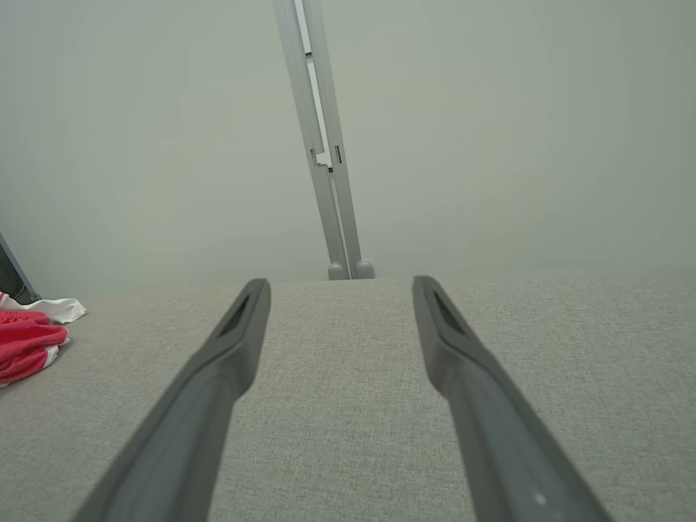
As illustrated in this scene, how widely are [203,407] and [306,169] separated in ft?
2.386

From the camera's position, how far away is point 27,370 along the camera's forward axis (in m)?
0.394

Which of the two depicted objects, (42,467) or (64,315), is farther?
(64,315)

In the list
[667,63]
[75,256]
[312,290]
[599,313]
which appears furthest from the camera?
[75,256]

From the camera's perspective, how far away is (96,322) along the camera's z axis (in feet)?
1.627

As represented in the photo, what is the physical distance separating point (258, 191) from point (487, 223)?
492 millimetres

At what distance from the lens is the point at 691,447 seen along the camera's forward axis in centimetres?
21.9

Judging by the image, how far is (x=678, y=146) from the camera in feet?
2.009

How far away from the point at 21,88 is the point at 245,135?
57.1 cm

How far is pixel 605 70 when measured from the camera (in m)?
0.586

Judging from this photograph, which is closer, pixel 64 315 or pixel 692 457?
pixel 692 457

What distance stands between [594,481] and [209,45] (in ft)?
2.730

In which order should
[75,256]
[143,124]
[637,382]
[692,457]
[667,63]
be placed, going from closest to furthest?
[692,457] → [637,382] → [667,63] → [143,124] → [75,256]

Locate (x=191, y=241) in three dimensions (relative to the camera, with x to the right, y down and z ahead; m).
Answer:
(-0.394, -0.050, 0.883)

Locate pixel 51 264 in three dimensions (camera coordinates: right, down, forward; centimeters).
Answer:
(-88.1, 1.2, 100.1)

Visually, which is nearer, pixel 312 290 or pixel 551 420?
pixel 551 420

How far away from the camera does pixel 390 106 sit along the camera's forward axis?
2.204 ft

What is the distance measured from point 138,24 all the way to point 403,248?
0.713 meters

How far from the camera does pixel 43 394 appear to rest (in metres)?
0.363

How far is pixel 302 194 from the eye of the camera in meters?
0.784

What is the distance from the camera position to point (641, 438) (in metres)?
0.230

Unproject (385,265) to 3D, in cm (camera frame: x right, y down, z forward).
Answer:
(8.6, 1.1, 82.7)

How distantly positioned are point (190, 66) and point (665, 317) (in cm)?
83.6
